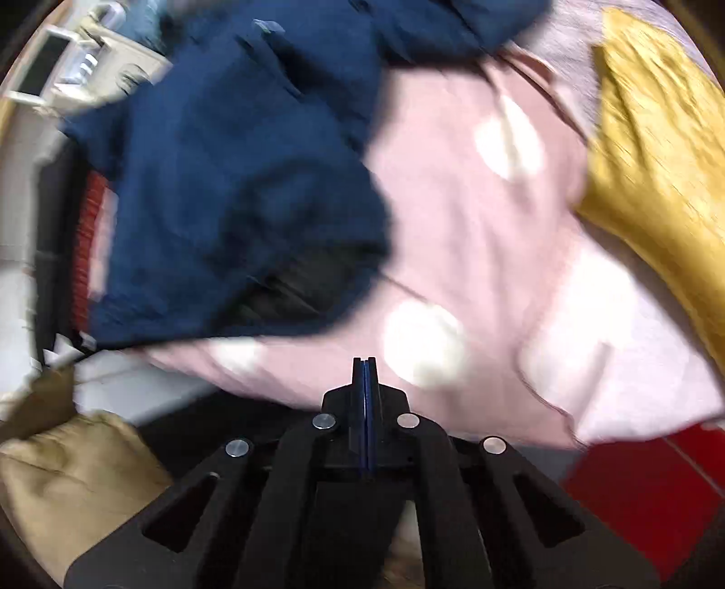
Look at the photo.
At what distance from the camera does the point at (286, 373) appear, in centimetres? Digits only.
Answer: 27
How far away does the pink blanket @ (476, 254) sit from the point where this was shot, in centimetres? Digits only.
Answer: 20
Distance of the point at (320, 438) from camera < 4 centimetres? (yes/no)
Answer: no
